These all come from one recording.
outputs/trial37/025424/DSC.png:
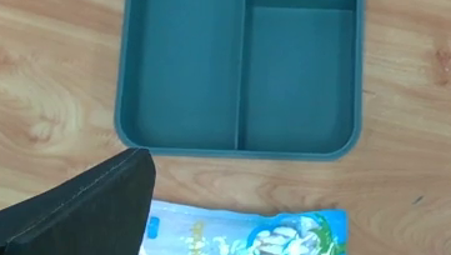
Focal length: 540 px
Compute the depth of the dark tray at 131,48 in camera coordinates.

37.0 cm.

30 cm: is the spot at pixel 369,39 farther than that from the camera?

Yes.

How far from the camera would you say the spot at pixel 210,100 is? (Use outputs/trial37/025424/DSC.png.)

37.5 cm.

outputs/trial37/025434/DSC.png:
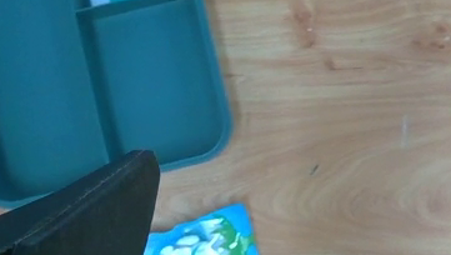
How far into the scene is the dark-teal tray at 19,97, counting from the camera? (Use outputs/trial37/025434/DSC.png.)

37.0 cm.

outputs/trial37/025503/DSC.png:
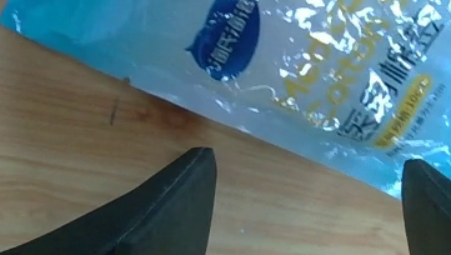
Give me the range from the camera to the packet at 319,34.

13.6 cm.

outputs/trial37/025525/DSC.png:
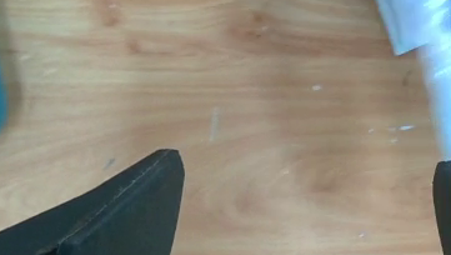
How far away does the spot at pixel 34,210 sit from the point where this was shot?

32.2 cm.

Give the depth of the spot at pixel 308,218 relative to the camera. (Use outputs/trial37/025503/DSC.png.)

17.2 cm.

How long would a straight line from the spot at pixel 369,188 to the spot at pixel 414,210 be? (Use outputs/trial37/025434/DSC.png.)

3.3 cm.

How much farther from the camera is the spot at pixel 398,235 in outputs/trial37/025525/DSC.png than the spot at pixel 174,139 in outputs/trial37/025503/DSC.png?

20.7 cm.

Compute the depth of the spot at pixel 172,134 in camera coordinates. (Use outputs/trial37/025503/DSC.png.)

15.0 cm.

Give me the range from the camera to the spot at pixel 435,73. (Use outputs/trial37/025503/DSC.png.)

14.6 cm.

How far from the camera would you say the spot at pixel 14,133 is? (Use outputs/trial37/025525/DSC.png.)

32.0 cm.

